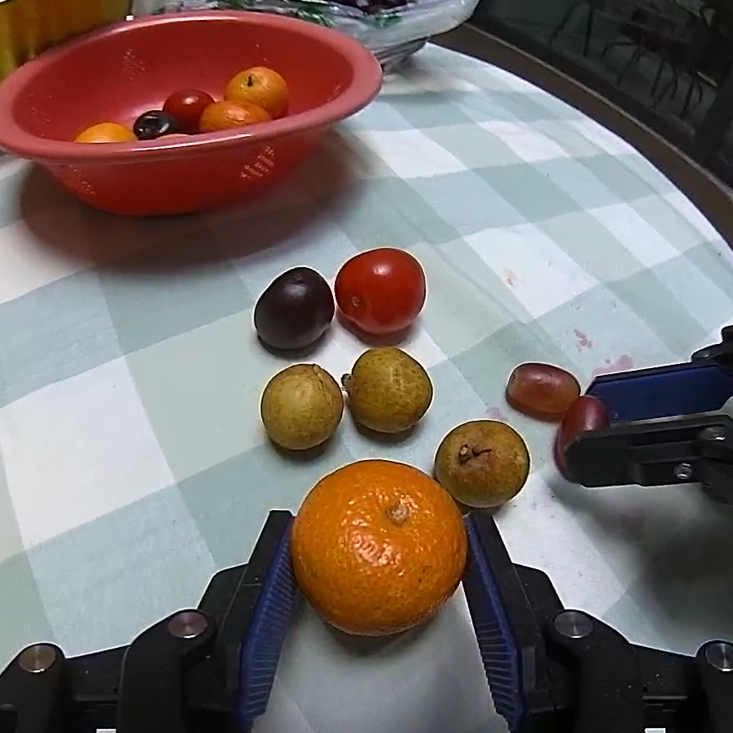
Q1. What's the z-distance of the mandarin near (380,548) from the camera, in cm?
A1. 9.8 centimetres

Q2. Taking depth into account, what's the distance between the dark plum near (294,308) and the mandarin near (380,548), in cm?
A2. 9.5 centimetres

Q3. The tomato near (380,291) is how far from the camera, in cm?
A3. 17.5 centimetres

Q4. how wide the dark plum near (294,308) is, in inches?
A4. 1.2 inches

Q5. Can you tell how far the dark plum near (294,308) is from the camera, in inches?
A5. 6.6 inches

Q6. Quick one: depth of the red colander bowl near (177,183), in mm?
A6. 179 millimetres

